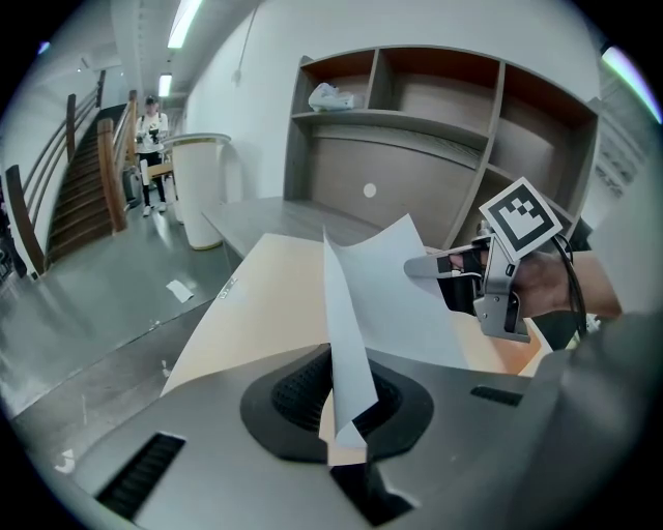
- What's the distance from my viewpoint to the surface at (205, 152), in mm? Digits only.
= 684
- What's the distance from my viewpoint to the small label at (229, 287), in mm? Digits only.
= 183
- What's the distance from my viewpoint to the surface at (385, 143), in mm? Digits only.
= 411
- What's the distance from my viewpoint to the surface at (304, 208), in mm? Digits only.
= 575
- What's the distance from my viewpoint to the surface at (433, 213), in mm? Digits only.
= 424
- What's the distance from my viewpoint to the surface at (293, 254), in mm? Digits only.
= 278
